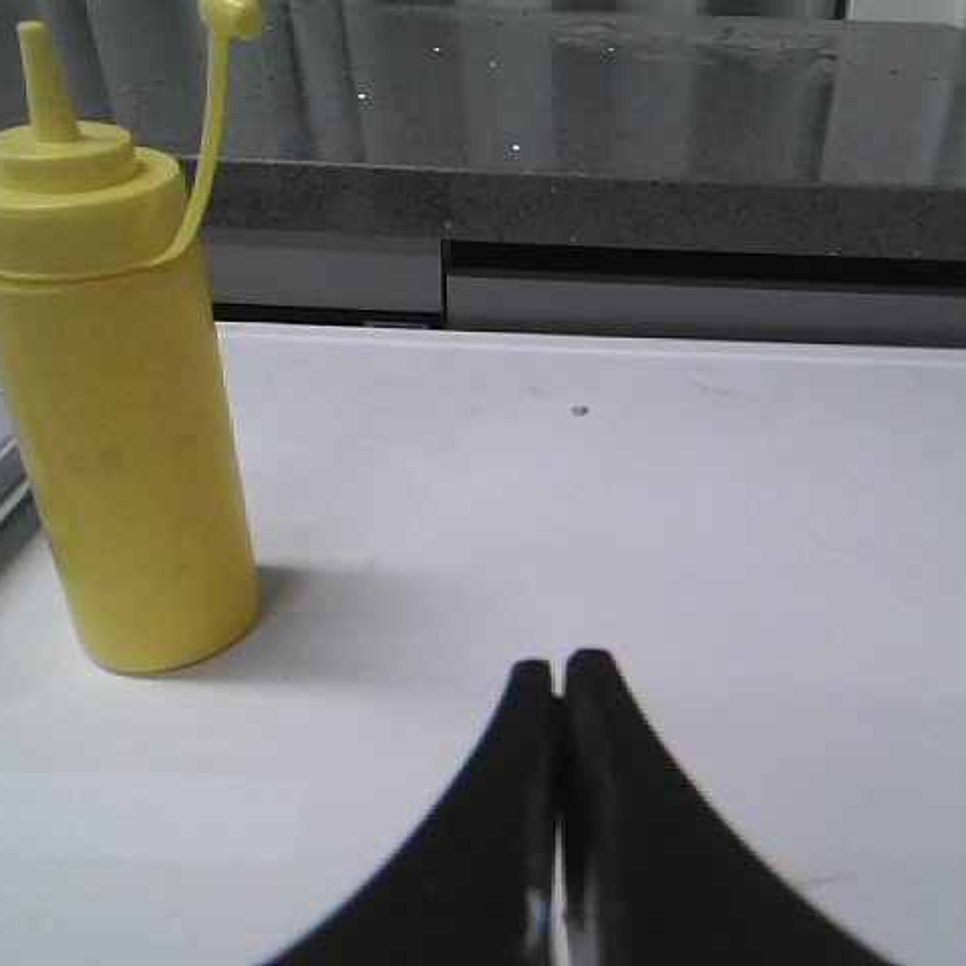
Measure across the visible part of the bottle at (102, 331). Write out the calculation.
Actual span ≈ 17.4 cm
Edges: (100, 662), (104, 125)
Span in pixels = √((104 - 100)² + (662 - 125)²) = 537 px
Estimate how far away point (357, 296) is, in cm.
58.5
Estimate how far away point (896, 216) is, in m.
0.523
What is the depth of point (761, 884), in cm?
7.0
